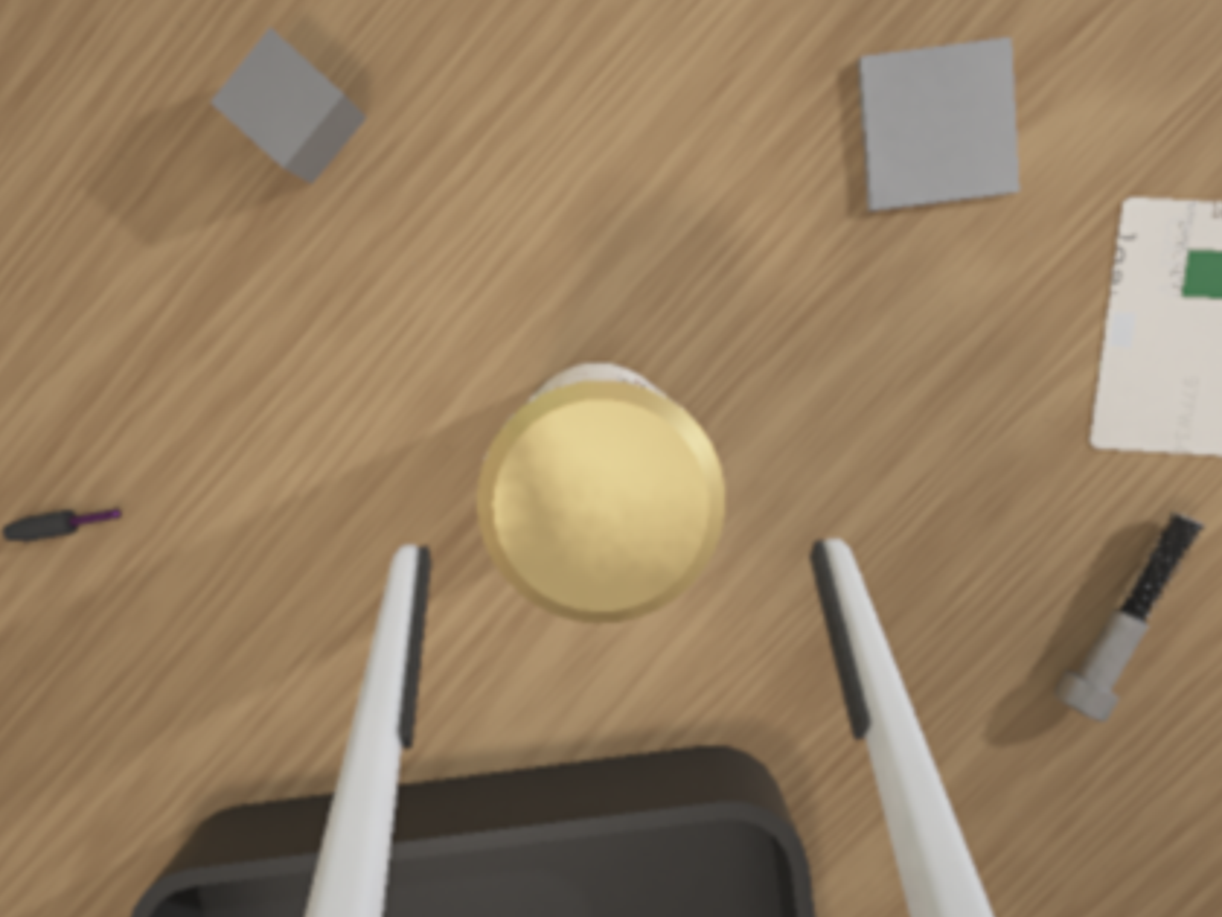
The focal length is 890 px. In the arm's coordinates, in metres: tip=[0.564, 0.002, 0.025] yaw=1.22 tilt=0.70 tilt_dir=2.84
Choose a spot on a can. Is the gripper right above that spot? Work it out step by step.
Can: pixel (600, 496)
Going straight down, the gripper lands at: (614, 496)
Gap right in the image ≈ -0.003 m
Gap up in the image ≈ 0.000 m
Image right, in the arm's axes = (cos(yaw), sin(yaw)) = (cos(1.22), sin(1.22)) = (0.344, 0.939)
Image up, in the arm's axes = (-sin(yaw), cos(yaw)) = (-0.939, 0.344)
Move = gap right * image right + gap up * image up = -0.003 * (0.344, 0.939) + 0.000 * (-0.939, 0.344) = (-0.001, -0.003) m
New position = tip + move = (0.564, 0.002) + (-0.001, -0.003) = (0.563, -0.001) m
Distance to move = sqrt((-0.001)^2 + (-0.003)^2) = 0.003 m
Lined up (within 0.02 m)? 0.003 < 0.02, so yes
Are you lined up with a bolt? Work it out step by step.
Bolt: pixel (1127, 624)
Going straight down, the gripper lands at: (614, 496)
Gap right in the image ≈ 0.181 m
Gap up in the image ≈ -0.068 m
Image right, in the arm's axes = (cos(yaw), sin(yaw)) = (cos(1.22), sin(1.22)) = (0.344, 0.939)
Image up, in the arm's axes = (-sin(yaw), cos(yaw)) = (-0.939, 0.344)
Move = gap right * image right + gap up * image up = 0.181 * (0.344, 0.939) + (-0.068) * (-0.939, 0.344) = (0.126, 0.147) m
New position = tip + move = (0.564, 0.002) + (0.126, 0.147) = (0.690, 0.149) m
Distance to move = sqrt(0.126^2 + 0.147^2) = 0.194 m
Lined up (within 0.02 m)? 0.194 >= 0.02, so no
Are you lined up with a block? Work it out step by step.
Block: pixel (289, 109)
Going straight down, the gripper lands at: (614, 496)
Gap right in the image ≈ -0.098 m
Gap up in the image ≈ 0.104 m
Image right, in the arm's axes = (cos(yaw), sin(yaw)) = (cos(1.22), sin(1.22)) = (0.344, 0.939)
Image up, in the arm's axes = (-sin(yaw), cos(yaw)) = (-0.939, 0.344)
Move = gap right * image right + gap up * image up = -0.098 * (0.344, 0.939) + 0.104 * (-0.939, 0.344) = (-0.131, -0.056) m
New position = tip + move = (0.564, 0.002) + (-0.131, -0.056) = (0.433, -0.054) m
Distance to move = sqrt((-0.131)^2 + (-0.056)^2) = 0.142 m
Lined up (within 0.02 m)? 0.142 >= 0.02, so no
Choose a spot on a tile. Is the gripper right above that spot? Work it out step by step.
Tile: pixel (938, 123)
Going straight down, the gripper lands at: (614, 496)
Gap right in the image ≈ 0.112 m
Gap up in the image ≈ 0.103 m
Image right, in the arm's axes = (cos(yaw), sin(yaw)) = (cos(1.22), sin(1.22)) = (0.344, 0.939)
Image up, in the arm's axes = (-sin(yaw), cos(yaw)) = (-0.939, 0.344)
Move = gap right * image right + gap up * image up = 0.112 * (0.344, 0.939) + 0.103 * (-0.939, 0.344) = (-0.058, 0.141) m
New position = tip + move = (0.564, 0.002) + (-0.058, 0.141) = (0.506, 0.143) m
Distance to move = sqrt((-0.058)^2 + 0.141^2) = 0.152 m
Lined up (within 0.02 m)? 0.152 >= 0.02, so no
